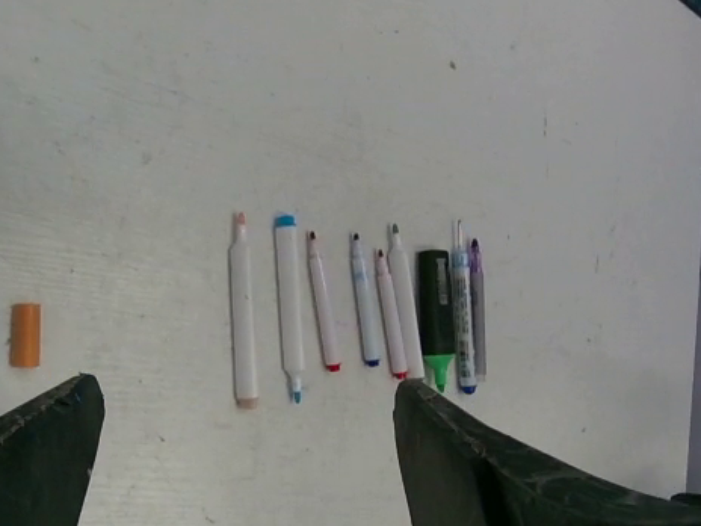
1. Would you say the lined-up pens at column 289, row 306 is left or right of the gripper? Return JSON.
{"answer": "right"}
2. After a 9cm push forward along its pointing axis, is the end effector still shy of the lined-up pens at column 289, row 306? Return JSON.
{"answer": true}
